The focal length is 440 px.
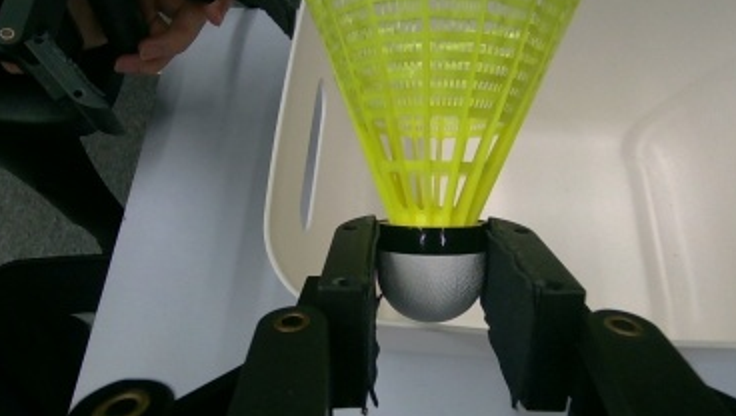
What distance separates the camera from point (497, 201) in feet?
1.01

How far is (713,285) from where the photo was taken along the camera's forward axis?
0.26 metres

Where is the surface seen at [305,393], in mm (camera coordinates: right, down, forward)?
(-8, 23, 53)

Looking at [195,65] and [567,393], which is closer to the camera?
[567,393]

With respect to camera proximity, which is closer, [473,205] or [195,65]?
[473,205]

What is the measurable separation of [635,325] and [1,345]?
0.43 m

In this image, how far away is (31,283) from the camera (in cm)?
47.9

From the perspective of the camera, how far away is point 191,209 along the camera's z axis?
323 mm

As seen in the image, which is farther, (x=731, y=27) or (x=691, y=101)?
(x=691, y=101)

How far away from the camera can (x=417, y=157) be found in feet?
0.29

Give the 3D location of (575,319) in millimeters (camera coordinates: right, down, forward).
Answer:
(34, 18, 69)

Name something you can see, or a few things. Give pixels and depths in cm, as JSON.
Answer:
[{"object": "yellow shuttlecock", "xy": [445, 101], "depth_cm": 8.1}, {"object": "grey rounded cork", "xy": [435, 281], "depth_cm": 9.0}]

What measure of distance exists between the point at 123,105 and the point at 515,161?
1.18 m

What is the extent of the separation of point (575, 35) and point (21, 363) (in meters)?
0.45

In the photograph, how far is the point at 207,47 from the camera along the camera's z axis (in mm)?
379

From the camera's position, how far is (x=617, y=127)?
315 millimetres

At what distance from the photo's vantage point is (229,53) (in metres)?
0.38

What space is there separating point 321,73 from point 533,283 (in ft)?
0.57
